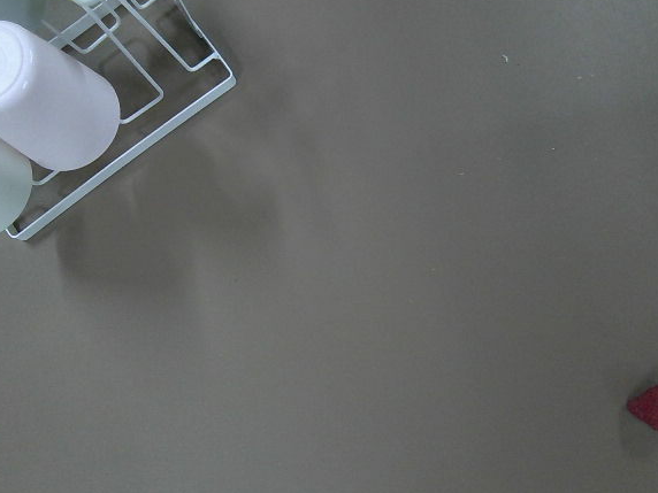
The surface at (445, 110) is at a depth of 43.6cm.
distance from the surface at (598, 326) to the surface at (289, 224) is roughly 24.6cm
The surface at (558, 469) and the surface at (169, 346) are 30.3cm apart.
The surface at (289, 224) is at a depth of 42.8cm.
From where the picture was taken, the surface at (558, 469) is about 38.9cm away.
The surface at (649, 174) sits 41.8cm from the camera.
